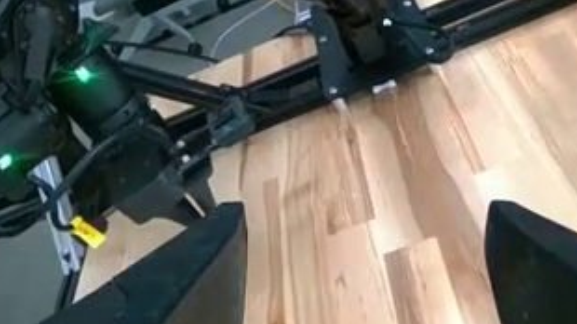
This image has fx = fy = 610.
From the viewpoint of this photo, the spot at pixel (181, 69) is 108.5 inches away.
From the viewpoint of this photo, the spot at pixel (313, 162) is 23.6 inches away.
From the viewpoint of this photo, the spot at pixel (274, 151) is 25.2 inches away.
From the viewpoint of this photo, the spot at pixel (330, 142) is 24.0 inches away.
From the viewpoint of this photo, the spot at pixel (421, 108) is 22.9 inches away.
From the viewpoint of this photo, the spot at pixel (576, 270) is 3.0 inches away.
